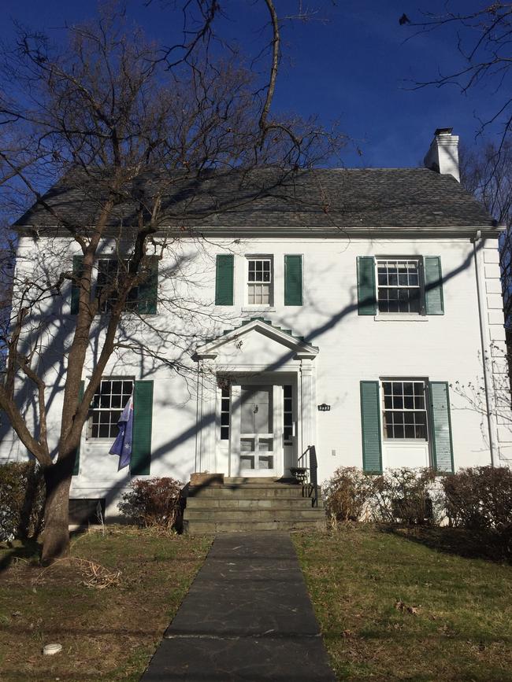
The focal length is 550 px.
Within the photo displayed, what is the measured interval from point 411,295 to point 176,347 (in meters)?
5.67

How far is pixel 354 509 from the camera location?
452 inches

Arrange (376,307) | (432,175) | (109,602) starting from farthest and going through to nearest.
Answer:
1. (432,175)
2. (376,307)
3. (109,602)

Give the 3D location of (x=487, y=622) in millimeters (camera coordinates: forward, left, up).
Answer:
(5625, -2373, -2884)

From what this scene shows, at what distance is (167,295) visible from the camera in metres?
13.0

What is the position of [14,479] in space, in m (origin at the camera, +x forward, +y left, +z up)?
(10.40, 4.56, -2.62)

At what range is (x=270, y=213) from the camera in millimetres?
13820

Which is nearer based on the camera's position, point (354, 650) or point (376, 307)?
point (354, 650)

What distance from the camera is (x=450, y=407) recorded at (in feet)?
40.2

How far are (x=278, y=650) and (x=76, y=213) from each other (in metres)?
11.7

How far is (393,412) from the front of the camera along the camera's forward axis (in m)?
12.4

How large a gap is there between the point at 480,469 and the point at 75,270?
9.22 meters

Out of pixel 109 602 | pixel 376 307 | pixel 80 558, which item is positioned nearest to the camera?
pixel 109 602

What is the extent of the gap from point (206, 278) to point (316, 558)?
711 centimetres

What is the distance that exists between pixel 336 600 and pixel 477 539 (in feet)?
12.6

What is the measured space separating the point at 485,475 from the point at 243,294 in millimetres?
6649

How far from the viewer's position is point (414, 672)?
14.4 ft

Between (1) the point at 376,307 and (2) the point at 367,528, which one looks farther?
(1) the point at 376,307

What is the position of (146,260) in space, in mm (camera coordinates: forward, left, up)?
(10727, 2143, 1567)

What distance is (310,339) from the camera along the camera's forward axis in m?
12.8

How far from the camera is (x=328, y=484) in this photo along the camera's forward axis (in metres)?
11.9

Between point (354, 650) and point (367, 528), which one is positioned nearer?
point (354, 650)

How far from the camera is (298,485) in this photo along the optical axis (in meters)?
11.2
